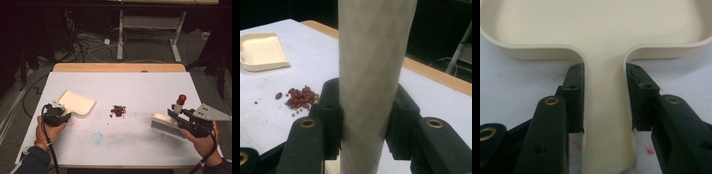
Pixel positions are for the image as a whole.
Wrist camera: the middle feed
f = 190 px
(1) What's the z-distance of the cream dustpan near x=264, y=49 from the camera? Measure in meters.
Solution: 0.475 meters
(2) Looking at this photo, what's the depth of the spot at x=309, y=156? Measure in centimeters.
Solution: 5.4 centimeters
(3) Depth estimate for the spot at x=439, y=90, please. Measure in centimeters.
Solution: 42.1 centimeters
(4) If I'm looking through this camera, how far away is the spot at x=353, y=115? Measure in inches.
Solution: 3.0 inches
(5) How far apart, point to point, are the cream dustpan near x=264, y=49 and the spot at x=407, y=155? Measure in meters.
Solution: 0.489 meters
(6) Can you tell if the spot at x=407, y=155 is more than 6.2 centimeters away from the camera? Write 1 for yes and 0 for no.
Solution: 1
